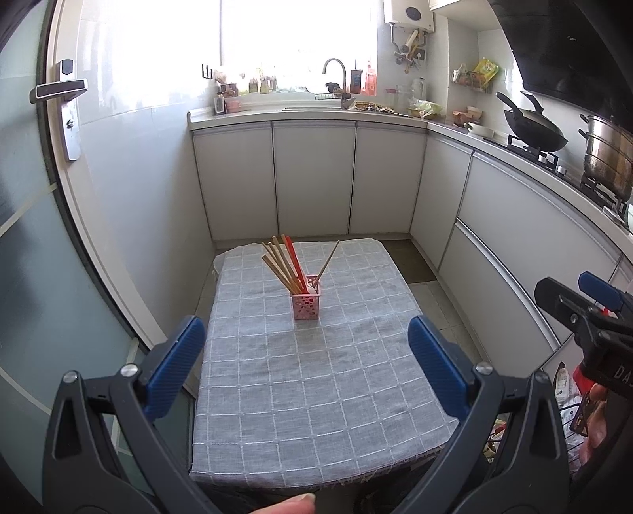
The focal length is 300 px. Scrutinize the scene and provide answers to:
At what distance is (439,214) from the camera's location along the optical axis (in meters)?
1.053

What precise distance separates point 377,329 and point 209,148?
1019 mm

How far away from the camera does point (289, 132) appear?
101.8 centimetres

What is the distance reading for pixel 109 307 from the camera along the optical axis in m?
0.341

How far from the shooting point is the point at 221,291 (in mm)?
697

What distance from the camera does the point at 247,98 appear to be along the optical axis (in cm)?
133.4

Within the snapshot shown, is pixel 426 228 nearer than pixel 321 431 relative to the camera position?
No

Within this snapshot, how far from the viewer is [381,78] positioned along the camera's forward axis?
1.292 m

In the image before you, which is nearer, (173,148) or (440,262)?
(173,148)

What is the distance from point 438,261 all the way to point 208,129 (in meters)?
1.268

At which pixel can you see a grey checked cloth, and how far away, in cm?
(317, 386), 46.4 cm

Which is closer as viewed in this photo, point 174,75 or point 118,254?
point 118,254

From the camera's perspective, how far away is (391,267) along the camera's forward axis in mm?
786

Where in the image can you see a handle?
(63, 102)

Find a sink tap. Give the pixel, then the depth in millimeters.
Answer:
(344,83), 1200 millimeters

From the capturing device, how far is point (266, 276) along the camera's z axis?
0.754m

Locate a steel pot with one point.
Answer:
[607,154]

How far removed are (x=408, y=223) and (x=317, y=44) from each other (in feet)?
4.340

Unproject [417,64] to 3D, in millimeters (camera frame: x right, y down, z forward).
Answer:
(782, -1274, 1197)

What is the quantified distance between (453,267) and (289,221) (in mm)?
851

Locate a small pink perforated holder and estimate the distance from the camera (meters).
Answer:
(306, 302), 0.586 meters

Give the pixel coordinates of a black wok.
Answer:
(533,126)

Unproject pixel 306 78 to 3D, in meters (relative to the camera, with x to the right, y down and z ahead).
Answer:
(0.011, -1.071, 1.274)
